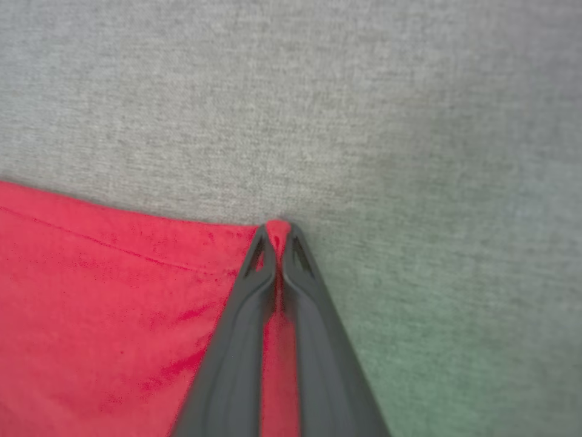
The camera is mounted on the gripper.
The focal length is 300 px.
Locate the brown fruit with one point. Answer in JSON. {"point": null}
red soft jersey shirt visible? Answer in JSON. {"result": true}
